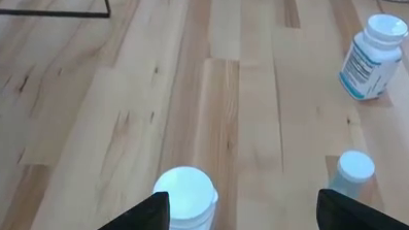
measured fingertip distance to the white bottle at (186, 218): 3.9 inches
